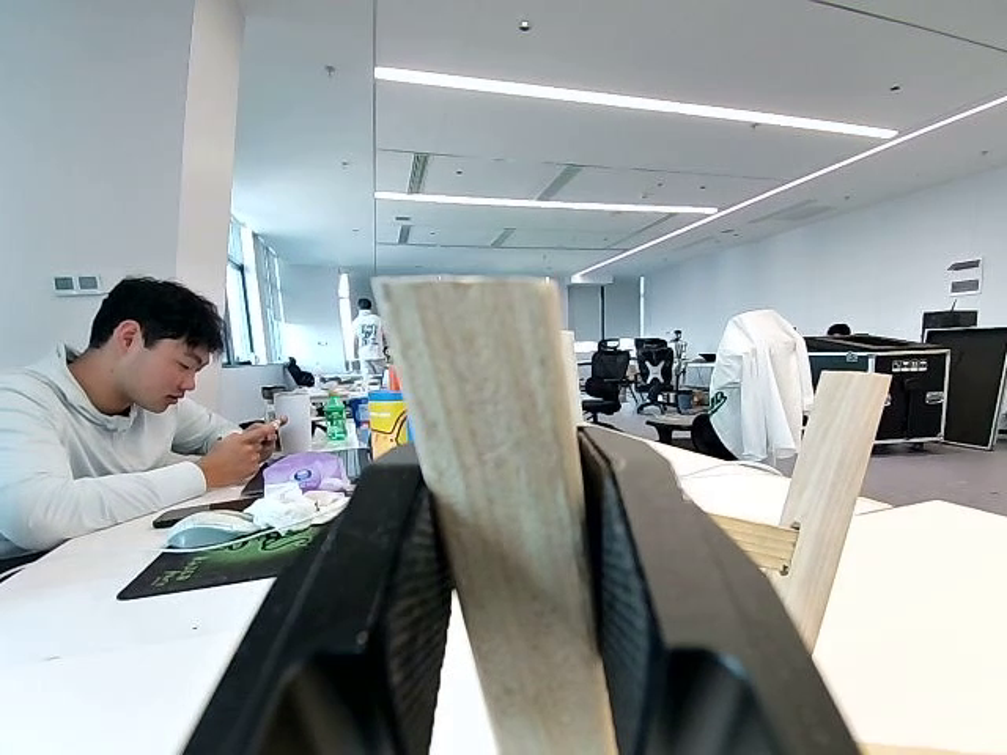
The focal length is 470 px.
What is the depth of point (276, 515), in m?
0.601
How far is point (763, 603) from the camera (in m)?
0.055
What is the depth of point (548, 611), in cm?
7.6
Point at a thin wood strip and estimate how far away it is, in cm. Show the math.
Pixel: (477, 345)
Edges: (440, 523), (582, 504)
Apparent span = sqrt((582 - 440)^2 + (523 - 504)^2) = 143 px
True span: about 2.2 cm
Distance from the camera = focal length * true span / apparent span = 470 * 2.2 / 143 = 7.2 cm
